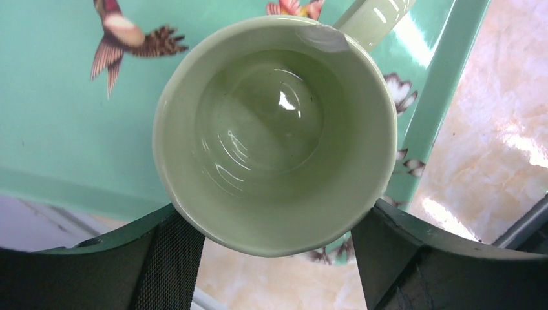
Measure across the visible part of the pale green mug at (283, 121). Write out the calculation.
True span ≈ 7.8 cm
Endpoints: (158, 107), (396, 135)
Apparent span = sqrt((396 - 158)^2 + (135 - 107)^2) = 240 px
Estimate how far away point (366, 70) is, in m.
0.09
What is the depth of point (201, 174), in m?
0.11
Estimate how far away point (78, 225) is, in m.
0.24
